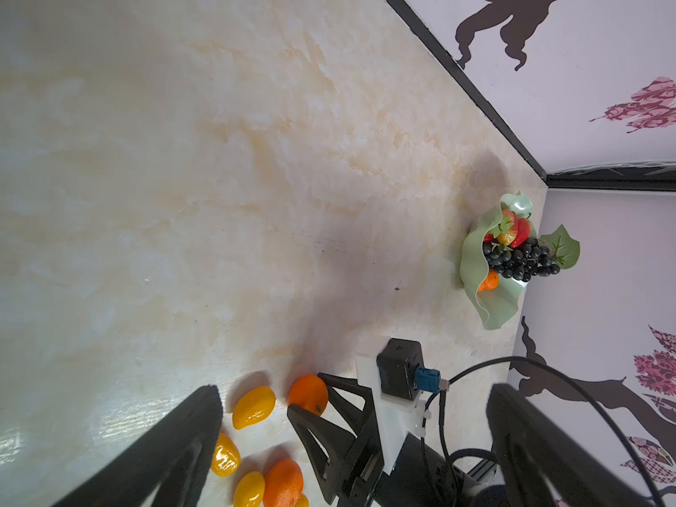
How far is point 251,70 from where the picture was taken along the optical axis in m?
0.222

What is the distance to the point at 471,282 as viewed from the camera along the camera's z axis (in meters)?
0.446

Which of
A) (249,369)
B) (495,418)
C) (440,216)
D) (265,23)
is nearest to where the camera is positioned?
(495,418)

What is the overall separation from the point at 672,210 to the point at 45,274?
1040 millimetres

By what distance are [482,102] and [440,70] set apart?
0.157 meters

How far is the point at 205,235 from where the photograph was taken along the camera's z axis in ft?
0.740

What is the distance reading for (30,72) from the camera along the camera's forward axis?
0.156 metres

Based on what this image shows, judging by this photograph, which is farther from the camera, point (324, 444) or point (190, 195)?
point (324, 444)

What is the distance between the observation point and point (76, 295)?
18.6 centimetres

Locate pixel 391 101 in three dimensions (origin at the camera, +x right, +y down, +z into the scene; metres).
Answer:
(0.063, -0.167, 0.321)

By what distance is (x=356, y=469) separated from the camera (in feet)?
0.758

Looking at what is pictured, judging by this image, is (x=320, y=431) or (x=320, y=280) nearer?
(x=320, y=431)

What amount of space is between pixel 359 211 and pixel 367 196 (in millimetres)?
20

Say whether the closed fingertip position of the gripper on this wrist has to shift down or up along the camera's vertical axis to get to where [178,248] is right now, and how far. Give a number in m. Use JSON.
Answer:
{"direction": "up", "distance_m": 0.051}

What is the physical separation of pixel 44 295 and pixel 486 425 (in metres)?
0.870

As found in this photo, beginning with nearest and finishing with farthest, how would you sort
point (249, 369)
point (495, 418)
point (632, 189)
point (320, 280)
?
1. point (495, 418)
2. point (249, 369)
3. point (320, 280)
4. point (632, 189)

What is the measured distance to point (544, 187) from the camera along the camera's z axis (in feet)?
2.344

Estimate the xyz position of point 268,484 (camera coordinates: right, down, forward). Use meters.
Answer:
(-0.067, 0.211, 0.291)

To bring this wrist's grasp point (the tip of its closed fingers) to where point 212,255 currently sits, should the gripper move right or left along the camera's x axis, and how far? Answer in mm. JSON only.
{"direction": "left", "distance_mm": 103}

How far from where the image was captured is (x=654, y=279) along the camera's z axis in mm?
619

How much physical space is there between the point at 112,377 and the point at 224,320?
0.077 m

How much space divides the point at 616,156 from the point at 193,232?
897 mm

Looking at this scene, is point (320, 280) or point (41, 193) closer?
point (41, 193)

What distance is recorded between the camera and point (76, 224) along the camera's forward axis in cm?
17.9

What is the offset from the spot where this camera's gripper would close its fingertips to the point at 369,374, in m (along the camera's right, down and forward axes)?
(0.021, 0.041, 0.126)

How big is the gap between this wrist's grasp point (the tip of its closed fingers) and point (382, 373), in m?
0.128

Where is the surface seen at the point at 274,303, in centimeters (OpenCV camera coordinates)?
(-5.9, 4.3, 27.4)
